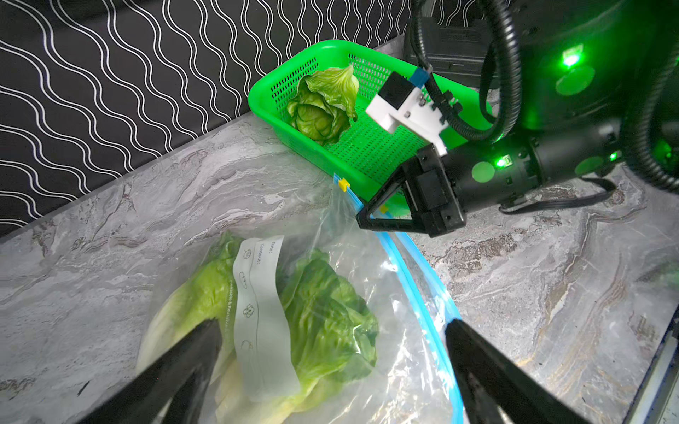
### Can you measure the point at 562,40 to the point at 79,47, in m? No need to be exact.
The 3D distance between the point at 562,40 and the point at 79,47 comes to 0.56 meters.

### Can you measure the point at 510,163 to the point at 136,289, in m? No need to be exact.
The 3D distance between the point at 510,163 and the point at 136,289 comes to 0.48 meters.

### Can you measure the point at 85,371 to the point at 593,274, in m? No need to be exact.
The 3D distance between the point at 85,371 and the point at 593,274 comes to 0.69 meters.

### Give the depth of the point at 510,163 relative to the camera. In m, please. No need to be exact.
The camera sees the point at 510,163 at a depth of 0.19 meters.

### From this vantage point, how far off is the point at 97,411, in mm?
From the viewpoint of this photo, the point at 97,411 is 59 millimeters away.

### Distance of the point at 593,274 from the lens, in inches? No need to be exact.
The point at 593,274 appears at a camera distance of 13 inches.

